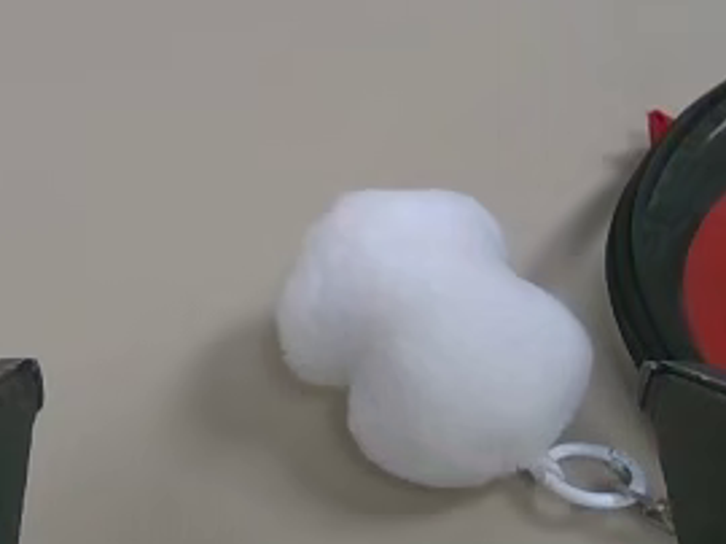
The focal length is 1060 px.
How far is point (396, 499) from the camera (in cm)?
21.3
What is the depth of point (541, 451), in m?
0.20
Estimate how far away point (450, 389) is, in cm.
19.4
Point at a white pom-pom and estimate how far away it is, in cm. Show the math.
Position in the image: (463, 367)
Endpoints: (325, 216), (537, 460)
Size in the image = sqrt((537 - 325)^2 + (460 - 216)^2) = 323 px
True size: about 6.3 cm
Depth = focal length * true size / size in the image = 1060 * 6.3 / 323 = 20.7 cm
